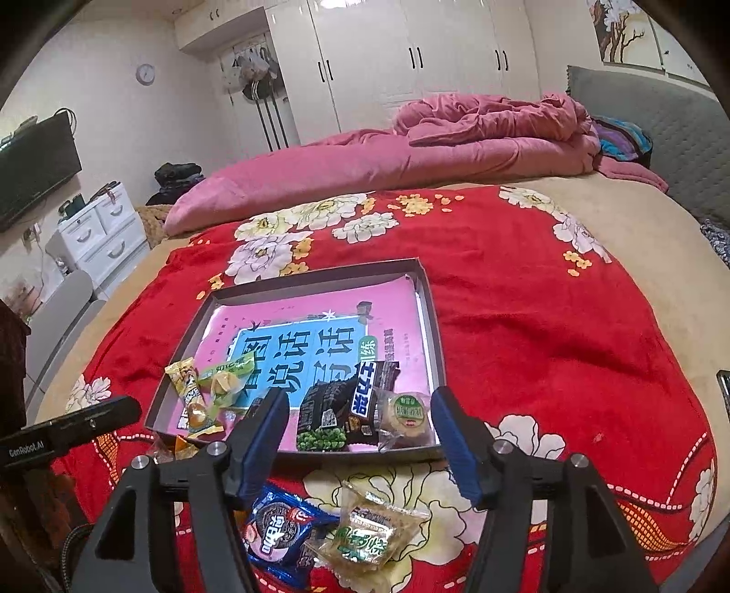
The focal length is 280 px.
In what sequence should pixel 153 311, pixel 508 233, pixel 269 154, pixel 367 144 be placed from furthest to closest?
pixel 269 154 > pixel 367 144 > pixel 153 311 > pixel 508 233

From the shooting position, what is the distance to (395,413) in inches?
7.48

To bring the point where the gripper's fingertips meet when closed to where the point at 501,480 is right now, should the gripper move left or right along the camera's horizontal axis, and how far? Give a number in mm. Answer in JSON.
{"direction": "right", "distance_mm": 38}

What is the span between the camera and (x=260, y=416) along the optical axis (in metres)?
0.093

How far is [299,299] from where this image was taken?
1.193 ft

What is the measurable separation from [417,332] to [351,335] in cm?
7.1

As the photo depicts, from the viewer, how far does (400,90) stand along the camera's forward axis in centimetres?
182.7

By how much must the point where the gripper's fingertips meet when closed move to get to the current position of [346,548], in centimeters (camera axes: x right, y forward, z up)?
(-1.1, 0.2, -10.6)

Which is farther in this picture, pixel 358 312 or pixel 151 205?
pixel 151 205

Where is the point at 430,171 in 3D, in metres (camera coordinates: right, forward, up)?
(0.167, 0.596, 0.358)

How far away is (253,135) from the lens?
2635 mm

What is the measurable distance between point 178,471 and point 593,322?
1.134 feet

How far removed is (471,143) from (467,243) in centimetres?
44.1

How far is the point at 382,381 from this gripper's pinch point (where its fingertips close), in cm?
10.4

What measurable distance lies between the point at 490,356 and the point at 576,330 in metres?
0.103

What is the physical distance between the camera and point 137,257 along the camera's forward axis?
1.236 metres

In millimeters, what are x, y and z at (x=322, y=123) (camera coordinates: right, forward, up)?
(-362, 2100, 1799)

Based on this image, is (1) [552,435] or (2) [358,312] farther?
(2) [358,312]

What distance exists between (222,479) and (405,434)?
0.142 m

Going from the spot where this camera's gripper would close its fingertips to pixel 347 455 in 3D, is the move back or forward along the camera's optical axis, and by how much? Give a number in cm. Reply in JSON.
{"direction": "forward", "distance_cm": 5.3}

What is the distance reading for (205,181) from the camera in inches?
29.15

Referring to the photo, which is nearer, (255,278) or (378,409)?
(378,409)

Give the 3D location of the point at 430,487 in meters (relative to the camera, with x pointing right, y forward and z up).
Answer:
(0.050, 0.174, -0.123)

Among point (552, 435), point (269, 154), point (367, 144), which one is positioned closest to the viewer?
point (552, 435)

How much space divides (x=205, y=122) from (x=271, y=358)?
3162 mm

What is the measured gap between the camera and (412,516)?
0.512 feet

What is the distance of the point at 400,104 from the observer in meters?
1.922
